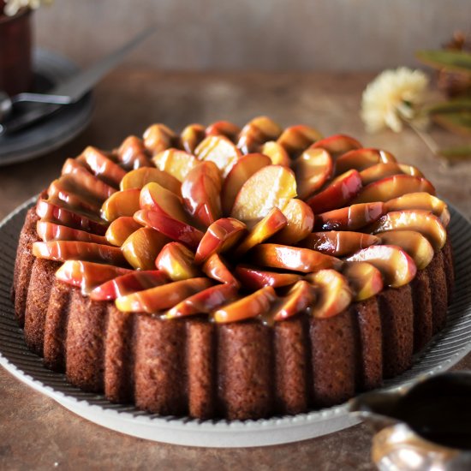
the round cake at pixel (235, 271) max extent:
23.7 cm
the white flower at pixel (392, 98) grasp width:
5.0 cm
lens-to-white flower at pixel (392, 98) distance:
102.5 cm
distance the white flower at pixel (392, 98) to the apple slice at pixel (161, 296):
40.7 cm
